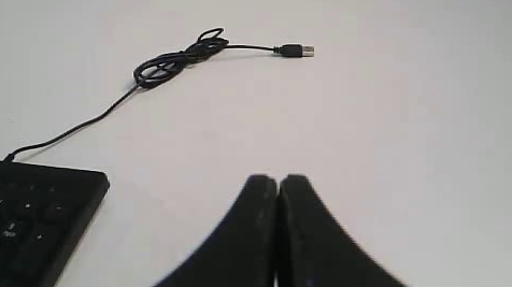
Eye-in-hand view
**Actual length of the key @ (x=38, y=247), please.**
32 mm

